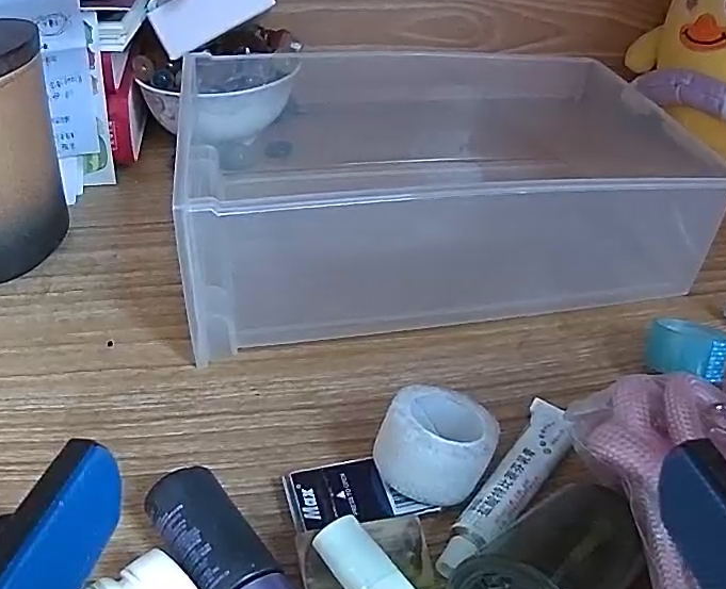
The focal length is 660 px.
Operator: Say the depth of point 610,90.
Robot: 36.7 centimeters
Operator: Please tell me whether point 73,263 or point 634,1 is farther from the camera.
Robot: point 634,1
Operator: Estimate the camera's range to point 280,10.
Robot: 43.3 centimeters
